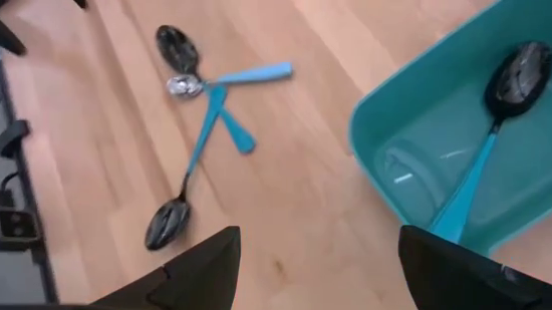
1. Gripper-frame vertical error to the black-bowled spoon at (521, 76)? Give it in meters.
It's 0.044 m up in the gripper's frame.
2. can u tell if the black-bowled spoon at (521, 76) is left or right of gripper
Right, as far as I can tell.
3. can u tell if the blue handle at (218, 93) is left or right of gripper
Left, as far as I can tell.
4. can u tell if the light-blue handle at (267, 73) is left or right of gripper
Left, as far as I can tell.
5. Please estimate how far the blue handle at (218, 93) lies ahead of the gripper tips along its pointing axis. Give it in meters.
That'd be 0.302 m.
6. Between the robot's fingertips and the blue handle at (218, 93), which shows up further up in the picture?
In the picture, the blue handle at (218, 93) appears further up.
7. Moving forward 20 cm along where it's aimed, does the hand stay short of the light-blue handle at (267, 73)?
Yes.
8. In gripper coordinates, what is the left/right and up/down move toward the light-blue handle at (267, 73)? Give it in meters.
Move the gripper 0.034 m left and 0.041 m up.
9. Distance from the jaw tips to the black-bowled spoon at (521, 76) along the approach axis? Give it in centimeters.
Around 19.1 cm to go.
